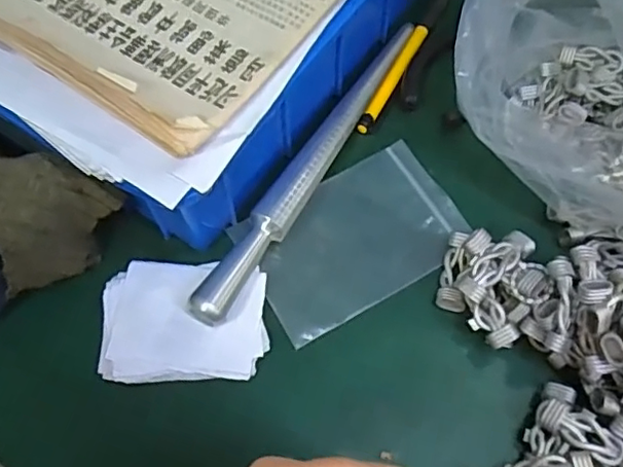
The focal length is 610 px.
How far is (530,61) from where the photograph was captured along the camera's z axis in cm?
37.8

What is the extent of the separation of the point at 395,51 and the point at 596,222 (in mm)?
164

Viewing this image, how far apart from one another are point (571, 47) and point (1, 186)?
332 millimetres

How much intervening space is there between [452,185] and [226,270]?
148 millimetres

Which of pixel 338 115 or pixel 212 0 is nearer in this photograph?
pixel 212 0

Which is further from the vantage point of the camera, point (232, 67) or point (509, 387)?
point (509, 387)

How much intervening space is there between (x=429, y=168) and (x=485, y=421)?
5.91 inches

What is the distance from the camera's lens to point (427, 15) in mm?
407

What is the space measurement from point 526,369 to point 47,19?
296 mm

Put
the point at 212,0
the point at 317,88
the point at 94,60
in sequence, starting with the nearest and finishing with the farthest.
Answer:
the point at 94,60, the point at 212,0, the point at 317,88

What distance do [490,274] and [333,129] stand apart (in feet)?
0.405

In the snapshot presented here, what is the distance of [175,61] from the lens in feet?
0.934

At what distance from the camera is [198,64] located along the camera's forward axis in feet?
0.932

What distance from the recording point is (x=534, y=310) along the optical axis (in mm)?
307

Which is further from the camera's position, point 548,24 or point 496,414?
point 548,24

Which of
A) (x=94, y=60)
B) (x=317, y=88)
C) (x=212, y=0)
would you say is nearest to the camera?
(x=94, y=60)

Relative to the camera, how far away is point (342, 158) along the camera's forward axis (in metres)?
0.367

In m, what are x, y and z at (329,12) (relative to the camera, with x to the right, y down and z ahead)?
(0.009, -0.109, 0.298)

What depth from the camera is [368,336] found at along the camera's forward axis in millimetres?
328

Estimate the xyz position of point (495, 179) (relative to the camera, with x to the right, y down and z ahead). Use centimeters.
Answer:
(11.2, -3.3, 36.8)

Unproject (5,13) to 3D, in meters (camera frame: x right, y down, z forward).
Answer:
(-0.145, -0.104, 0.287)

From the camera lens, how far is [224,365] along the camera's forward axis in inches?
12.18

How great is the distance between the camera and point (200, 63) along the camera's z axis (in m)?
0.285
